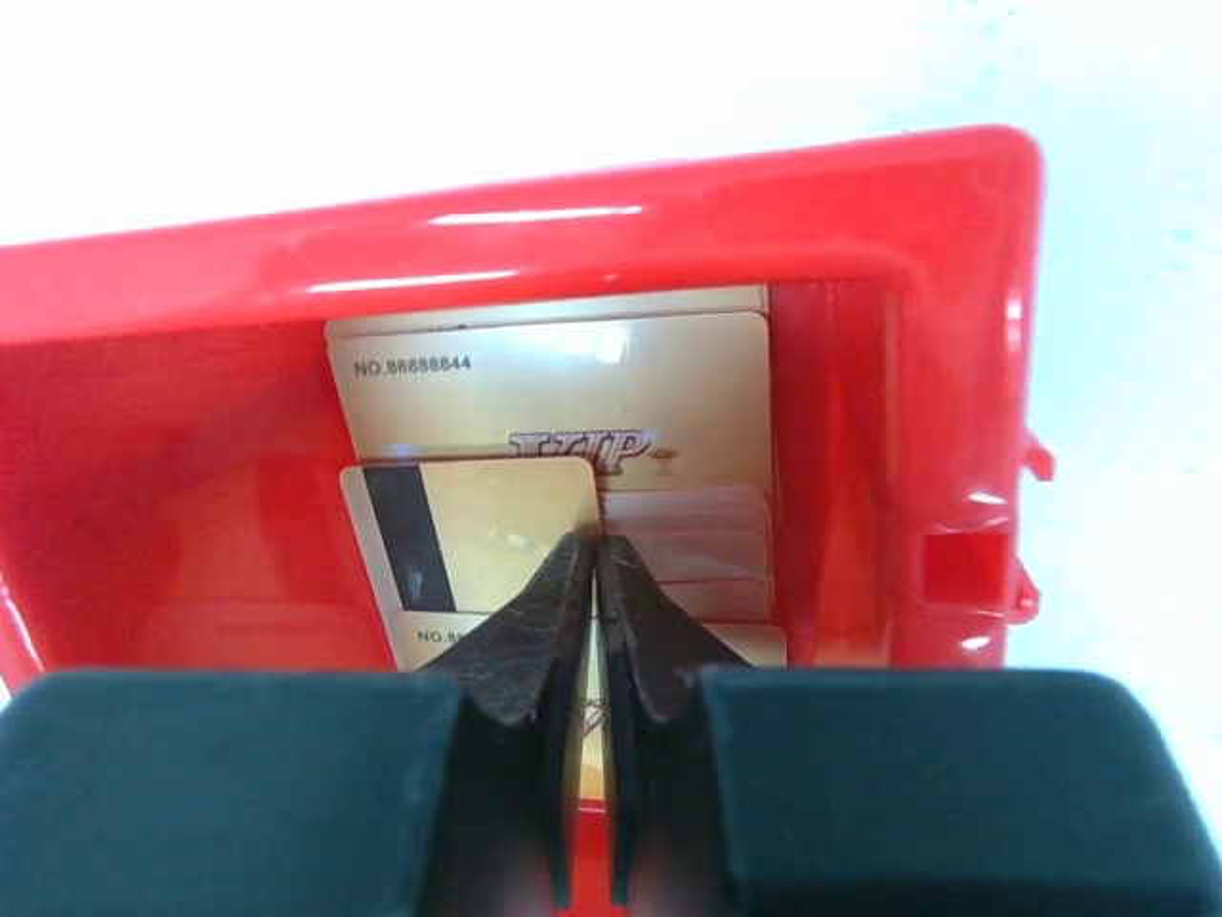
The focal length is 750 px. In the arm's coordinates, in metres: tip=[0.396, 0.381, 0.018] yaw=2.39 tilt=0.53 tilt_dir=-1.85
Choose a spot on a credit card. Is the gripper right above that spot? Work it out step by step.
Credit card: at (659, 400)
Going straight down, the gripper lands at: (607, 522)
Gap right in the picture ≈ 0.014 m
Gap up in the picture ≈ 0.033 m
Picture right, in the arm's axes = (cos(yaw), sin(yaw)) = (cos(2.39), sin(2.39)) = (-0.731, 0.683)
Picture up, in the arm's axes = (-sin(yaw), cos(yaw)) = (-0.683, -0.731)
Move = gap right · picture right + gap up · picture up = 0.014 · (-0.731, 0.683) + 0.033 · (-0.683, -0.731) = (-0.033, -0.015) m
Goal = tip + move = (0.396, 0.381) + (-0.033, -0.015) = (0.363, 0.366) m
Distance to move = √((-0.033)² + (-0.015)²) = 0.036 m
Lined up (within 0.02 m)? 0.036 ≥ 0.02, so no
